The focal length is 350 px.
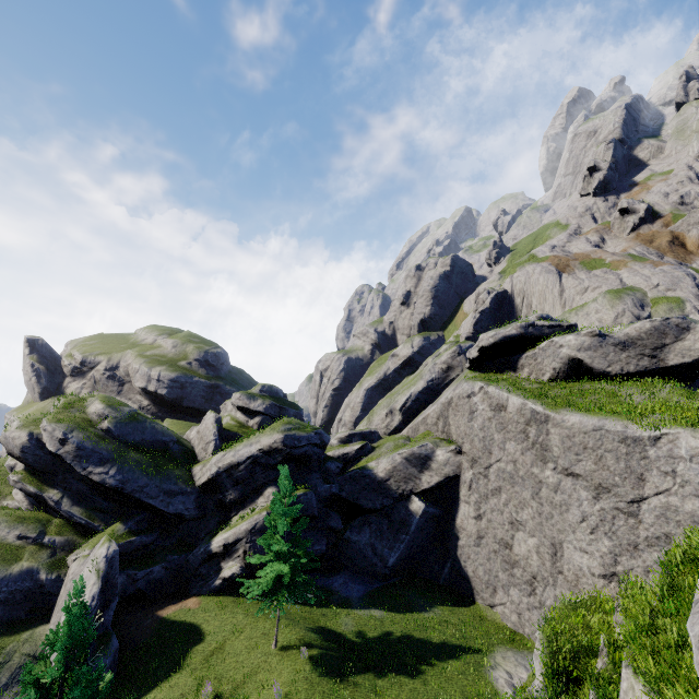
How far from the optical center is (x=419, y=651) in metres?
22.1

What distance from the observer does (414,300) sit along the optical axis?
7781 cm

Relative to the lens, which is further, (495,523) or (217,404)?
(217,404)

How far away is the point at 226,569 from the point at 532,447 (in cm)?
2484

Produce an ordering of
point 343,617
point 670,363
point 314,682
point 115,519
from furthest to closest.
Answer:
point 115,519 → point 670,363 → point 343,617 → point 314,682

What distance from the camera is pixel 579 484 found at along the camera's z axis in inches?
828

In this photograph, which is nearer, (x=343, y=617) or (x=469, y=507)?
(x=343, y=617)

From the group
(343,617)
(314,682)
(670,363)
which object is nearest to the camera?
(314,682)

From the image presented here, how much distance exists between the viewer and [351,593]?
2881 cm

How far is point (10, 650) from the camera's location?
2198 cm

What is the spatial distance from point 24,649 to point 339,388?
53.3 m

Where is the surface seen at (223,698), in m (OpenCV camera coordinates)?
(-6.83, 18.89, 18.92)

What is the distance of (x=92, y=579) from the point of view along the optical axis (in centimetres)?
2172

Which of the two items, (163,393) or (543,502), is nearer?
(543,502)

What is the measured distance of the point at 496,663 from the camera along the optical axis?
21.5 m

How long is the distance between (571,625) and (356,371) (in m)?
58.2

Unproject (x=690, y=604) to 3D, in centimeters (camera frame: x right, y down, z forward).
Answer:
(1167, 872, 1195)

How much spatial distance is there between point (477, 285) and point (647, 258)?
103 feet

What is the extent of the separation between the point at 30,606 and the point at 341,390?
51918mm

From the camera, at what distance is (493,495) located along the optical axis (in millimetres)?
27828

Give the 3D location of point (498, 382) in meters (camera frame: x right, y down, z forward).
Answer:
(12.82, 2.87, 30.06)

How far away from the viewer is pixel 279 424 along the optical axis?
3061cm

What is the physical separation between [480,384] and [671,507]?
48.8 ft
